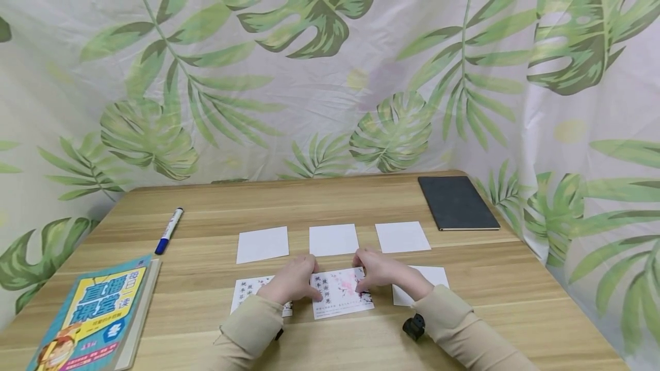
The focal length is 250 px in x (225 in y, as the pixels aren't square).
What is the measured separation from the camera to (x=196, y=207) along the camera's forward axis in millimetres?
653

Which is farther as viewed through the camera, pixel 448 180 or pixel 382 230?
pixel 448 180

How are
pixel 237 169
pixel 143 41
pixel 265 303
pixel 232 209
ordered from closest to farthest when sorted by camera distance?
1. pixel 265 303
2. pixel 143 41
3. pixel 232 209
4. pixel 237 169

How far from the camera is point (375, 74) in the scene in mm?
582

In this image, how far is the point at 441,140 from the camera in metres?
0.71

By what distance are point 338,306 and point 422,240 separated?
24.7cm

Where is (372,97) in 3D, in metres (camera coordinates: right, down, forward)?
(0.077, -0.243, 0.620)

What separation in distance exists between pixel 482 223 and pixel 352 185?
13.84 inches

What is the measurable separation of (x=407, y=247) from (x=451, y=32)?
0.53 m

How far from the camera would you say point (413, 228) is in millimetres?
603

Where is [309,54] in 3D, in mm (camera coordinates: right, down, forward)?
(-71, -320, 545)

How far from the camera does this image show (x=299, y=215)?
2.057 ft

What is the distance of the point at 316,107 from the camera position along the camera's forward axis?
0.62 m

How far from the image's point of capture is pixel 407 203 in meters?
0.67

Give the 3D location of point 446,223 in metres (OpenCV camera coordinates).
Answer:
(0.255, 0.101, 0.608)

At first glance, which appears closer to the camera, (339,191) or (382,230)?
(382,230)

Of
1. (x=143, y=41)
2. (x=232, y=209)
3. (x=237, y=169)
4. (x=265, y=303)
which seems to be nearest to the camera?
(x=265, y=303)

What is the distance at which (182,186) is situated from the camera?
2.416 ft

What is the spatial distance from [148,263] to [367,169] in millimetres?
579

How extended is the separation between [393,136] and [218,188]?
1.725 feet

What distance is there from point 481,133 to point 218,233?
0.73 meters

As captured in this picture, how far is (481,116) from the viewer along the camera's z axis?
653 millimetres
